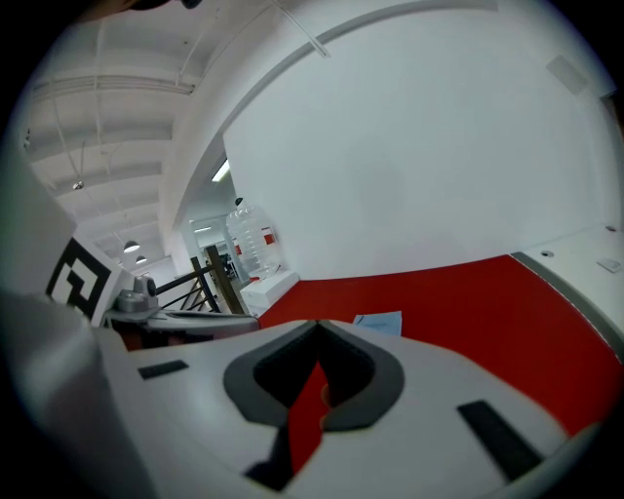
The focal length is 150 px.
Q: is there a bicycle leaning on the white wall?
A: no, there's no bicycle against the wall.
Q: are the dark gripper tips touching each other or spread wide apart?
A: touching at the tips
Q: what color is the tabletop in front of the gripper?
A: red
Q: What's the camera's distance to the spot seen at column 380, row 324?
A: 38.4 centimetres
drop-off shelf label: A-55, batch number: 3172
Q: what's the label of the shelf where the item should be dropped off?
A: A-55
